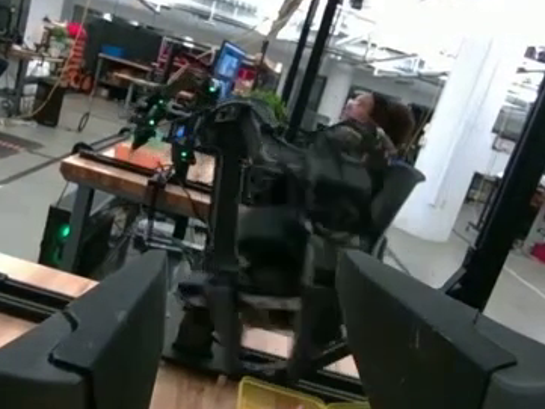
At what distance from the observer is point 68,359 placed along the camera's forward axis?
0.058 m

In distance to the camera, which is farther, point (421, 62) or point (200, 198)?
point (421, 62)

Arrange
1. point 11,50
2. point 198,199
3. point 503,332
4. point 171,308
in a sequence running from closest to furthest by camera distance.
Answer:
point 503,332
point 171,308
point 198,199
point 11,50

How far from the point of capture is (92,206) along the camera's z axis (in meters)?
1.926

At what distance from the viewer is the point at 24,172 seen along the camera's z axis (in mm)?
4093

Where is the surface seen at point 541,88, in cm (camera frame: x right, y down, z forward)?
(35.3, -15.5, 68.2)

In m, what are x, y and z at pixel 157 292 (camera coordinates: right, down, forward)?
(-0.021, 0.016, 0.088)

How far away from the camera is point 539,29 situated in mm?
5003

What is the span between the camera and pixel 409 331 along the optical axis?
78 millimetres

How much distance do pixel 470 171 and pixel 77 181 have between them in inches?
183.34

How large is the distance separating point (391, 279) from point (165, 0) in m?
5.615

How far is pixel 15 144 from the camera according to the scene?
477.2 cm

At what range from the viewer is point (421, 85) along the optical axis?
5.488 meters

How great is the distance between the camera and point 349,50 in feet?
17.549

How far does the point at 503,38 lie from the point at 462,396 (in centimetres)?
574.9

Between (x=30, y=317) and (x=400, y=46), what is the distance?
206.88 inches

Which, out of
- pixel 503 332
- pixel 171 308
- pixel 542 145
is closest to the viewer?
pixel 503 332

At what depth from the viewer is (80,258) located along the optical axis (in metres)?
2.065

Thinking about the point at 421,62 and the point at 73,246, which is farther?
the point at 421,62

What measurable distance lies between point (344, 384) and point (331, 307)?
394 mm

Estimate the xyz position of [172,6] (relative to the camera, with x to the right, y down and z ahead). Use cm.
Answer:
(-108.2, -214.4, 514.1)

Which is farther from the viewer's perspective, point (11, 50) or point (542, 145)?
point (11, 50)

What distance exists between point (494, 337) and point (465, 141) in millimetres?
5671
